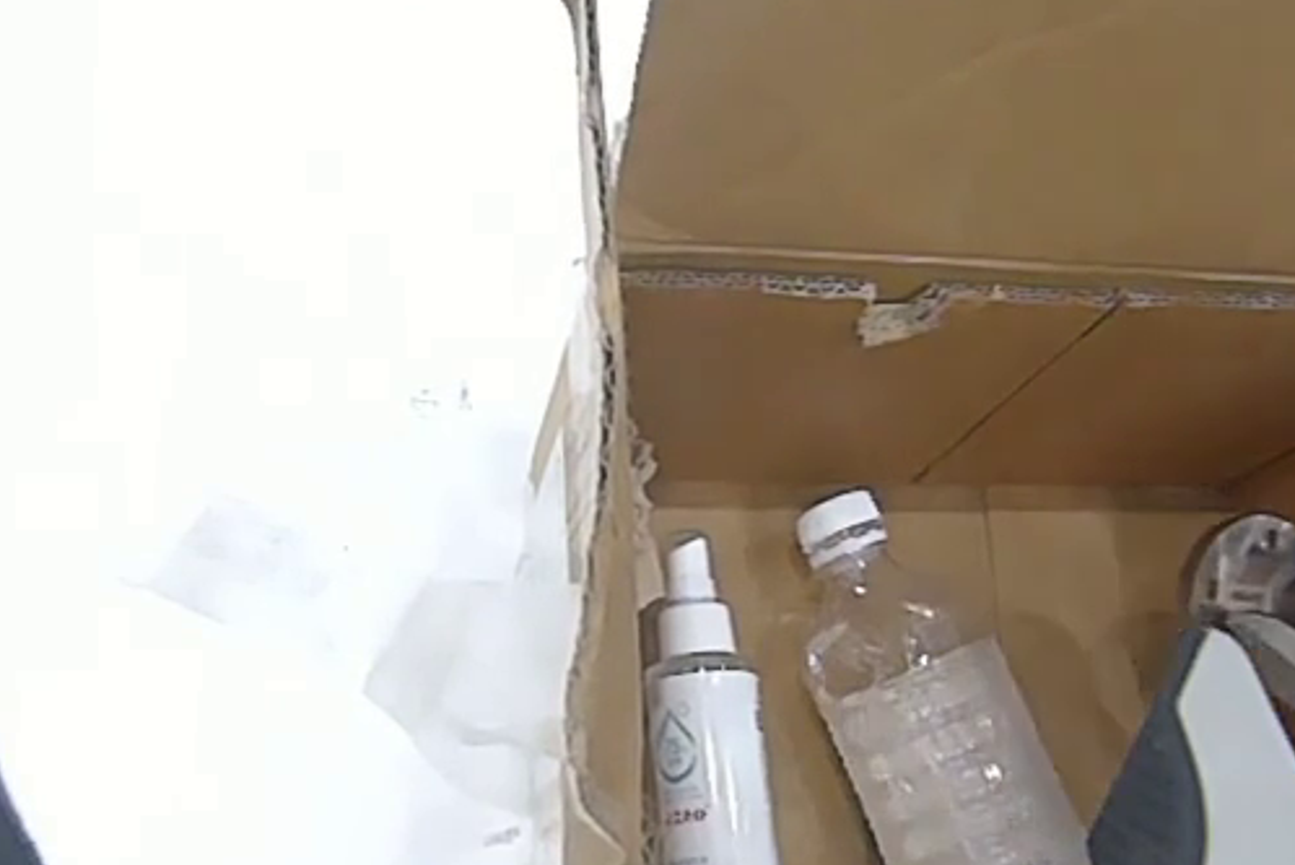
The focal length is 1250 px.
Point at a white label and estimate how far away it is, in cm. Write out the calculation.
Position in the image: (961, 790)
Edge pixels: (869, 827), (1047, 755)
Span in pixels = sqrt((1047 - 869)^2 + (827 - 755)^2) = 192 px
Real span: about 6.5 cm
Depth = focal length * real span / span in pixels = 1250 * 6.5 / 192 = 42.3 cm
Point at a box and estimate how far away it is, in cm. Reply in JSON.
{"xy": [1086, 190], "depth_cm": 31.9}
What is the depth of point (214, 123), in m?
0.50
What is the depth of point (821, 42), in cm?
27.6
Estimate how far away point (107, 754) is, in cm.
43.0
